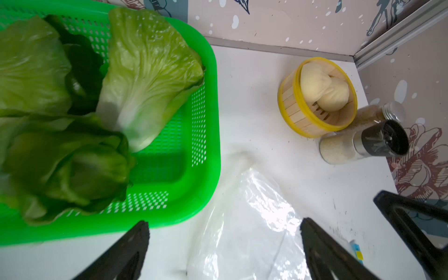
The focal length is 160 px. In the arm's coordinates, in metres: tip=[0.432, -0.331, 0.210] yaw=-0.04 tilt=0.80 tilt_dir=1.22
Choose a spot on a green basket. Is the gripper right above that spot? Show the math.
Green basket: pixel (213, 126)
Spot straight below the gripper: (198, 206)
Error right in the image ≈ 0.016 m
Error up in the image ≈ 0.096 m
Image right, in the arm's axes = (cos(yaw), sin(yaw)) = (cos(-0.04), sin(-0.04)) = (0.999, -0.040)
Image up, in the arm's axes = (-sin(yaw), cos(yaw)) = (0.040, 0.999)
Move = error right × image right + error up × image up = 0.016 × (0.999, -0.040) + 0.096 × (0.040, 0.999) = (0.020, 0.095) m
New position = tip + move = (0.432, -0.331) + (0.020, 0.095) = (0.452, -0.236) m
Distance to move = √(0.020² + 0.095²) = 0.097 m
Lined up (within 0.02 m)? 0.097 ≥ 0.02, so no
